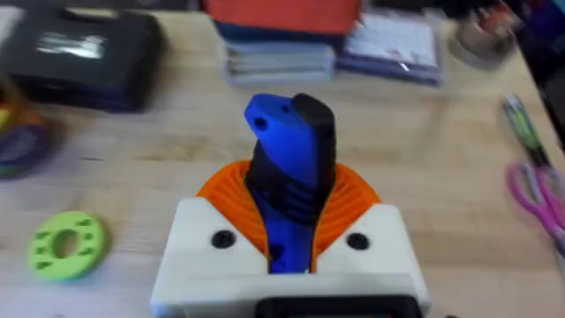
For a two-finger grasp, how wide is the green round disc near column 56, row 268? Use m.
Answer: 0.092
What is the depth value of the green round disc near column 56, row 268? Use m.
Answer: 0.398
